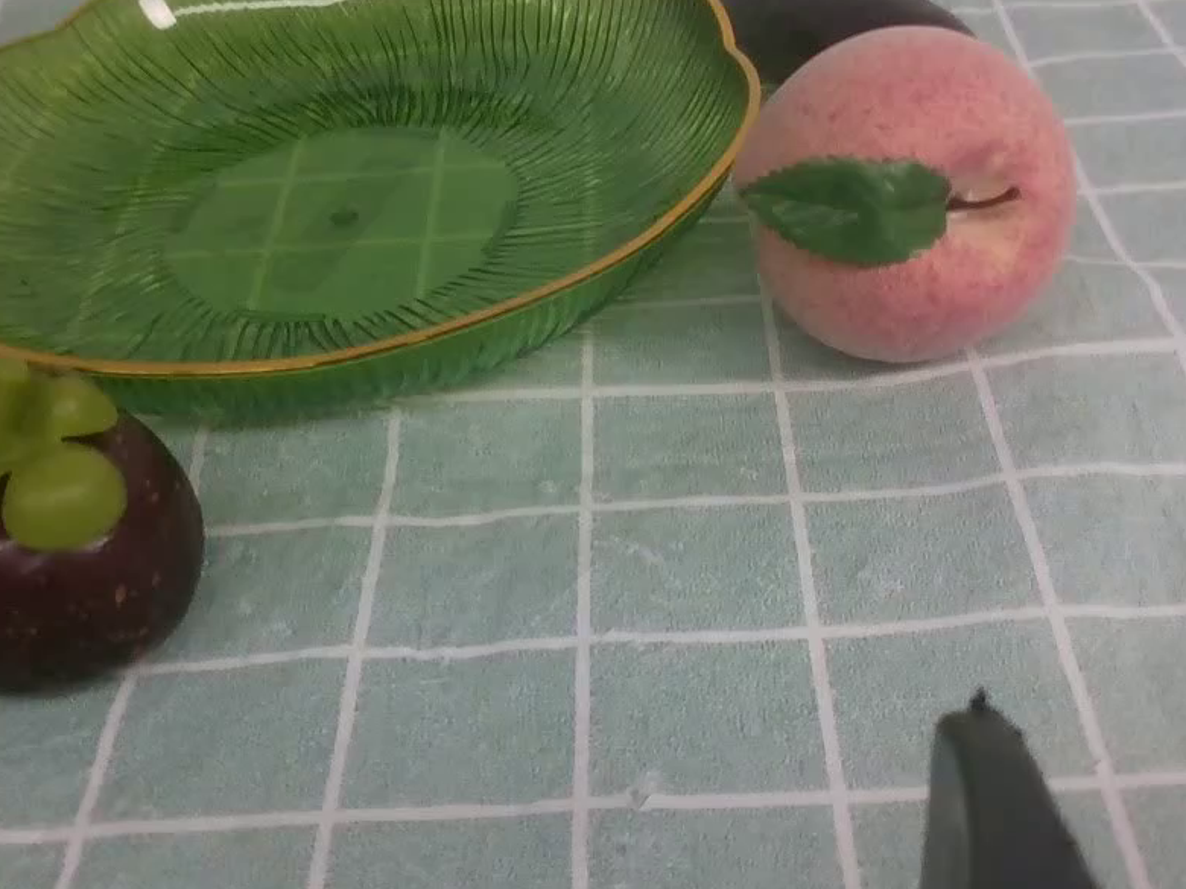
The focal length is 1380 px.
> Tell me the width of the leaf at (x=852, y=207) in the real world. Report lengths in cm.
I'd say 2.3 cm.
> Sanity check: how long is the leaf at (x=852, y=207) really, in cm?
Maybe 4.4 cm.
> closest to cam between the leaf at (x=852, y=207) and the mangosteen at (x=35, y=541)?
The mangosteen is the nearer one.
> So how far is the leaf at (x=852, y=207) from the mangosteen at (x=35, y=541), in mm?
Around 183 mm.
